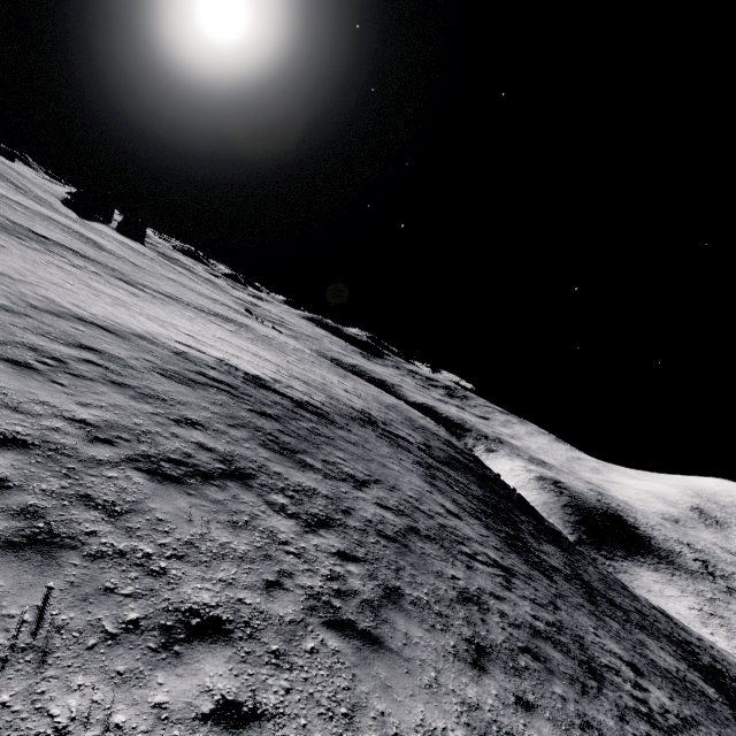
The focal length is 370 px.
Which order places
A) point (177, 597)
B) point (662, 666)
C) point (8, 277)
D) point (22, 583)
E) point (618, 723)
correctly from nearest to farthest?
point (22, 583) < point (177, 597) < point (618, 723) < point (8, 277) < point (662, 666)

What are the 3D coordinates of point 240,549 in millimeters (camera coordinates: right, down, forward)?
(-2119, 3020, 6137)

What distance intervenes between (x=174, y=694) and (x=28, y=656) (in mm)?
1353

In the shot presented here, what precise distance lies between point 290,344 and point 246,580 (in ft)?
126

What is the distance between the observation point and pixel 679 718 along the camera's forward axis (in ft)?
38.4

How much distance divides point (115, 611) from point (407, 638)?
4.70 metres

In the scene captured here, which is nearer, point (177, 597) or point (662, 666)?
point (177, 597)

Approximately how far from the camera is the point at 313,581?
6.41m

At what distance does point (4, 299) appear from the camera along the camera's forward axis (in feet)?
35.5

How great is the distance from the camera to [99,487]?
568cm

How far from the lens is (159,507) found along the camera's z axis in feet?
19.6

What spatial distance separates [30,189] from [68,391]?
62.3m

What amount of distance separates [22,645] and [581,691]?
11.1 metres

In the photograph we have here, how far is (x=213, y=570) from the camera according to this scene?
17.6 feet

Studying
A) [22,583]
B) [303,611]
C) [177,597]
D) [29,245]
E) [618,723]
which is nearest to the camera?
[22,583]

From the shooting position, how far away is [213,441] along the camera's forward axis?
363 inches

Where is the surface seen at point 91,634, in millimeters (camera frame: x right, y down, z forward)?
(-2829, 2723, 3764)

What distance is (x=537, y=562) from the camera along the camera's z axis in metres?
18.4

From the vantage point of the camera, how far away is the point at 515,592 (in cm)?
1218

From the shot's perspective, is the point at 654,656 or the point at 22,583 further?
the point at 654,656

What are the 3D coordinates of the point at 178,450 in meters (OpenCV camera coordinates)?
(-4.08, 1.77, 7.94)

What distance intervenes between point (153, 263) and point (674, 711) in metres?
63.5

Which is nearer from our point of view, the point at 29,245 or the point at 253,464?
the point at 253,464
